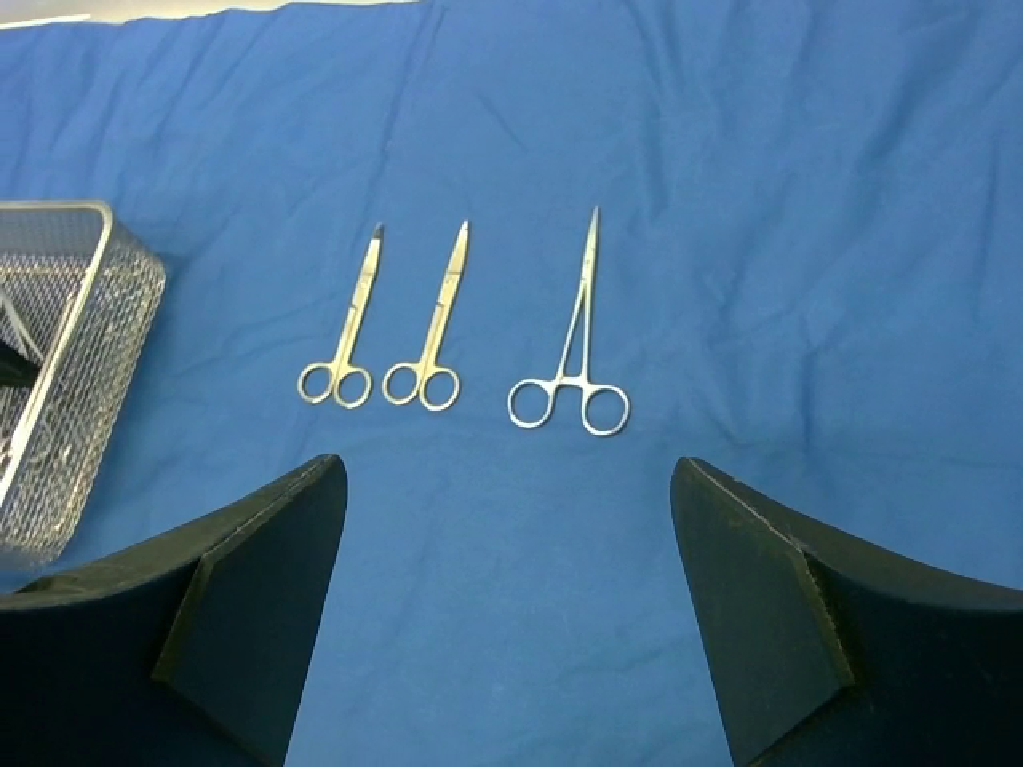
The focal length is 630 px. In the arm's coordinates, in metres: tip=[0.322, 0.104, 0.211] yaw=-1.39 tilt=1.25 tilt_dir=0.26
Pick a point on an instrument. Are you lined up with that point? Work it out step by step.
Instrument: at (584, 299)
Spot straight below the gripper: (592, 552)
Error right in the picture ≈ 0.003 m
Error up in the picture ≈ 0.155 m
Picture right, in the arm's axes = (cos(yaw), sin(yaw)) = (cos(-1.39), sin(-1.39)) = (0.180, -0.984)
Picture up, in the arm's axes = (-sin(yaw), cos(yaw)) = (0.984, 0.180)
Move = error right × picture right + error up × picture up = 0.003 × (0.180, -0.984) + 0.155 × (0.984, 0.180) = (0.153, 0.025) m
Target = tip + move = (0.322, 0.104) + (0.153, 0.025) = (0.475, 0.129) m
Length of the move = √(0.153² + 0.025²) = 0.155 m
Lined up (within 0.02 m)? 0.155 ≥ 0.02, so no
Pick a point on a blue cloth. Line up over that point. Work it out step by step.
Blue cloth: at (801, 166)
Spot straight below the gripper: (592, 552)
Error right in the picture ≈ 0.145 m
Error up in the picture ≈ 0.234 m
Picture right, in the arm's axes = (cos(yaw), sin(yaw)) = (cos(-1.39), sin(-1.39)) = (0.180, -0.984)
Picture up, in the arm's axes = (-sin(yaw), cos(yaw)) = (0.984, 0.180)
Move = error right × picture right + error up × picture up = 0.145 × (0.180, -0.984) + 0.234 × (0.984, 0.180) = (0.256, -0.101) m
Target = tip + move = (0.322, 0.104) + (0.256, -0.101) = (0.578, 0.003) m
Length of the move = √(0.256² + (-0.101)²) = 0.275 m
Lined up before moving (within 0.02 m)? 0.275 ≥ 0.02, so no
